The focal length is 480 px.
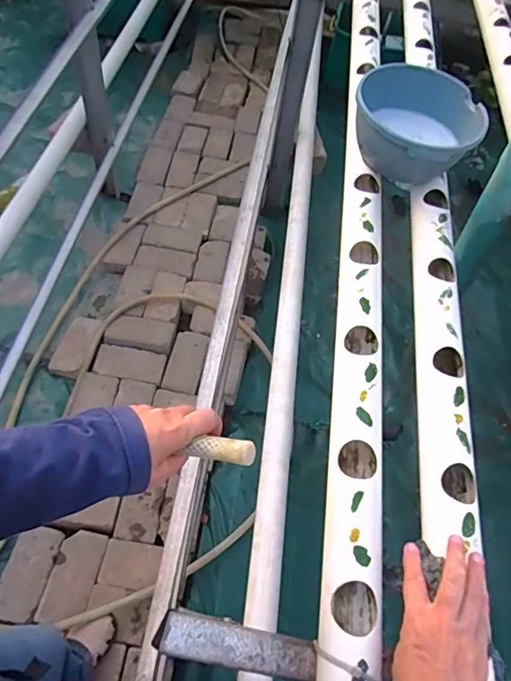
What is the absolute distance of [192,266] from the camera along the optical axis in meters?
1.82

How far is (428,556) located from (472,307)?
1.68m

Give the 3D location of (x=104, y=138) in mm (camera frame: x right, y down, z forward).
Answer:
(-582, -775, 1844)

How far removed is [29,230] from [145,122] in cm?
81.9

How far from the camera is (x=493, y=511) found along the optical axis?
5.210ft

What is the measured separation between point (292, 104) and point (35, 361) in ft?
4.12

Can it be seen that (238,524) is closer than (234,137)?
Yes

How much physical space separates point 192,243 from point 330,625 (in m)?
1.60

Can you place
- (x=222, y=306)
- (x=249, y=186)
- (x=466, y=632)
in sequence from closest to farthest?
(x=466, y=632)
(x=222, y=306)
(x=249, y=186)

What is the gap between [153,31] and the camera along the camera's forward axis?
7.814 ft

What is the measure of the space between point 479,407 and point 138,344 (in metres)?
1.25

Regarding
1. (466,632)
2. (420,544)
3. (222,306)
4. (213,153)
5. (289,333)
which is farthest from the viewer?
(213,153)

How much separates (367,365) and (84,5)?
4.729ft

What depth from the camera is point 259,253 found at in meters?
1.88

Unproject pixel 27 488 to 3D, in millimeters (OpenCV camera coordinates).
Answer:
(-172, 112, 361)

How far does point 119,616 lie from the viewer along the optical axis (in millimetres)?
1129

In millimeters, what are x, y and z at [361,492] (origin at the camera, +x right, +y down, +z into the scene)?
(112, 161, 508)

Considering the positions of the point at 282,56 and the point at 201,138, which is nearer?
the point at 282,56

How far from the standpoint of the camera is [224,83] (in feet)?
8.36

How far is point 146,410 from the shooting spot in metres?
0.44

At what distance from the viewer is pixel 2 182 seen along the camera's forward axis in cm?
206.0

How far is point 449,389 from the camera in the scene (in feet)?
1.93

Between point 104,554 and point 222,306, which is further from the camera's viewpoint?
point 104,554
